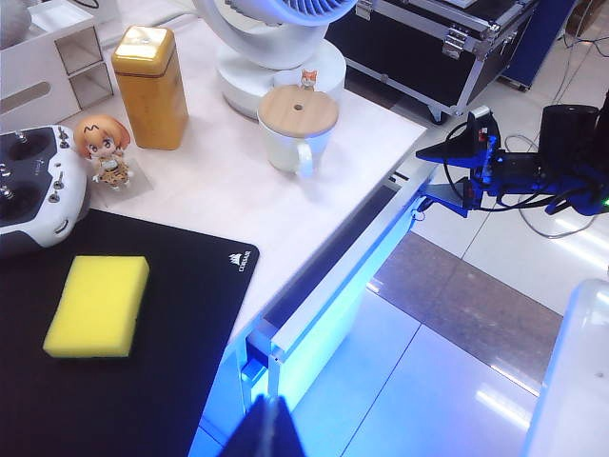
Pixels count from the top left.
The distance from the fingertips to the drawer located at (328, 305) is 41 centimetres.
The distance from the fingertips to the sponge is 37 centimetres.
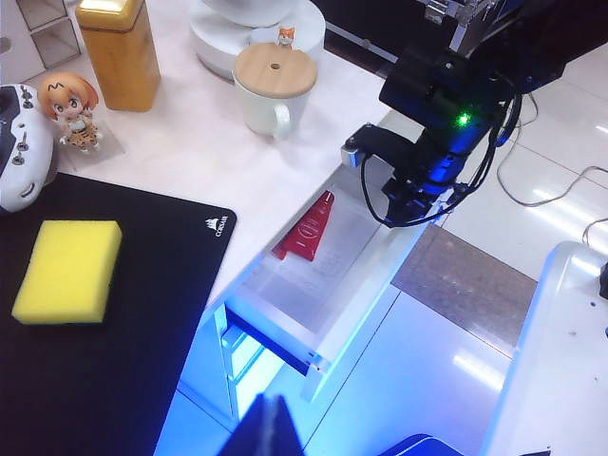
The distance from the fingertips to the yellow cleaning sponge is 37 centimetres.
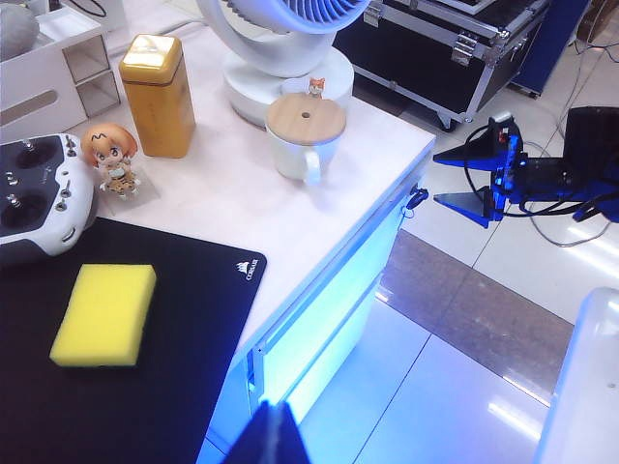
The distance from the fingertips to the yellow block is 37 centimetres.
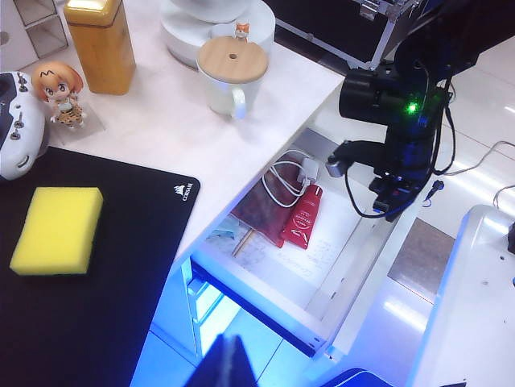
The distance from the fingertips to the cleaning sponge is 37 centimetres.
